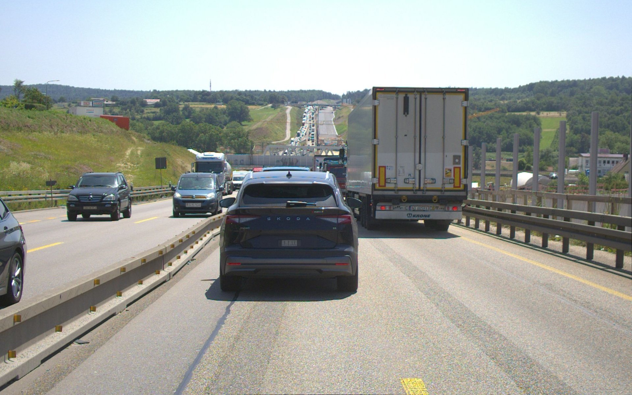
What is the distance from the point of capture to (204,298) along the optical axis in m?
14.3

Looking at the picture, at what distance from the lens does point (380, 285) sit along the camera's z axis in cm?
1599

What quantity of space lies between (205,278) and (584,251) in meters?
10.3

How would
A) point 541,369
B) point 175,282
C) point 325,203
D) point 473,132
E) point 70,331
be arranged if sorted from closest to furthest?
point 541,369
point 70,331
point 325,203
point 175,282
point 473,132

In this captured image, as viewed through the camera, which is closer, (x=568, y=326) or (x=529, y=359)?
(x=529, y=359)

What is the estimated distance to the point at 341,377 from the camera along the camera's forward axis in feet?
28.8

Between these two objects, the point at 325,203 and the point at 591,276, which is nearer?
the point at 325,203

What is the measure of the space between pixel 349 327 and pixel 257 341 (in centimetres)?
127

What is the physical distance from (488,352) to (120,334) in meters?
3.53

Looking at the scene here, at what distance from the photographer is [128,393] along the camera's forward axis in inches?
315

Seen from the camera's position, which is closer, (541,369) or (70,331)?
(541,369)

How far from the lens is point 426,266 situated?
1941cm

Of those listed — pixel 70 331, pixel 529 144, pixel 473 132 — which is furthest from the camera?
pixel 529 144

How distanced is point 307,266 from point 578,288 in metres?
4.51

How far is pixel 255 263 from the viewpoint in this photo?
13708 mm

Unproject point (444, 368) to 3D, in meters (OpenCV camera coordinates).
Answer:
(1.06, 1.41, 9.19)

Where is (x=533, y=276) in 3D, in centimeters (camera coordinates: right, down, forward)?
(349, 131, 1794)

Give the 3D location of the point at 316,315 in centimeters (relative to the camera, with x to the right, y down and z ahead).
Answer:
(3, 135, 1254)

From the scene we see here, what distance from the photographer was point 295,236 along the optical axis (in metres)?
13.8

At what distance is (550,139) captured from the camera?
4959 centimetres

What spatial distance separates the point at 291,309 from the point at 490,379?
4488 mm

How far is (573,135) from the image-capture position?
147 feet

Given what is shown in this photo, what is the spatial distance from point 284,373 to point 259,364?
0.38 meters
